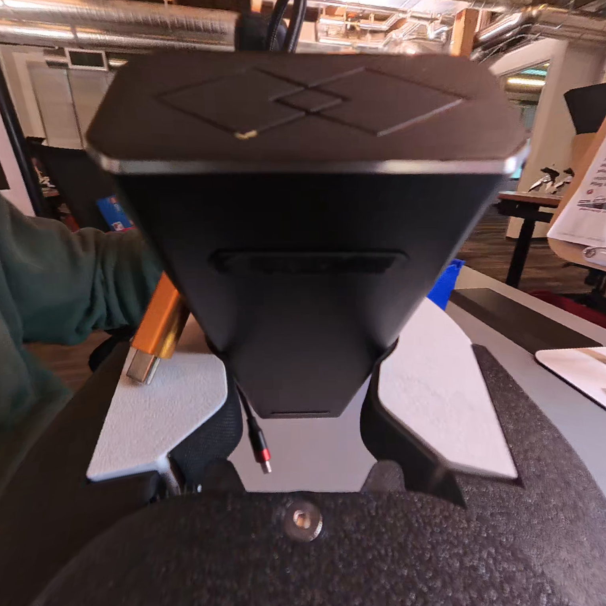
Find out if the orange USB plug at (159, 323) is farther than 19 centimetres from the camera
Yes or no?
No

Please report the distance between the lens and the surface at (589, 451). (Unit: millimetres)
Approximately 308 millimetres.

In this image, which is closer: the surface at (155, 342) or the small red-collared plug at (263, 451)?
The surface at (155, 342) is nearer.

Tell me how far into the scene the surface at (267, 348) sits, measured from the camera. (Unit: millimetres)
Approximately 79 millimetres.

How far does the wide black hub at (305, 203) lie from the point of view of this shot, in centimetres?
It's roughly 4.0 centimetres from the lens.

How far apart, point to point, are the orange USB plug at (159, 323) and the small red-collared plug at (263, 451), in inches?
Roughly 7.1 inches in a straight line.

